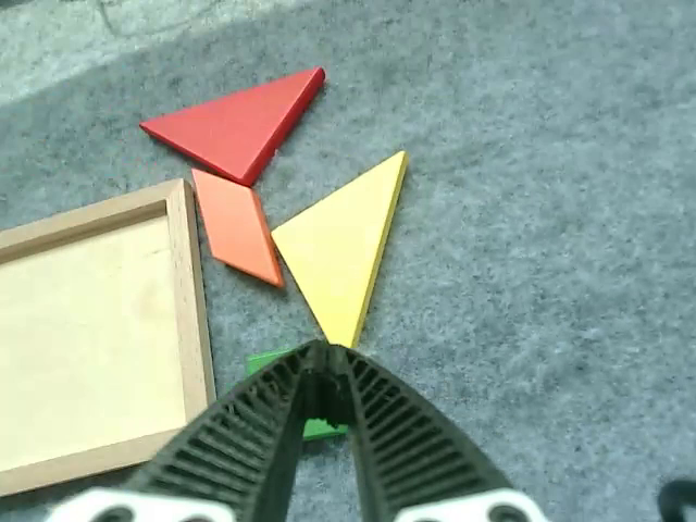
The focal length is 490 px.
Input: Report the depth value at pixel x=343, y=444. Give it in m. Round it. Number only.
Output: 0.18
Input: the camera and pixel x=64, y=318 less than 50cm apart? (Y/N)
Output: Y
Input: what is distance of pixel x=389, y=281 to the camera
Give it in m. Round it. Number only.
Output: 0.20
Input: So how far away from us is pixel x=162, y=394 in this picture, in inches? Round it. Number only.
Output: 8
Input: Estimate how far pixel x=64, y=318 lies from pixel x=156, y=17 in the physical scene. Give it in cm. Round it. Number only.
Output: 17
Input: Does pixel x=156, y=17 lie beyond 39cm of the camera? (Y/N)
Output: N
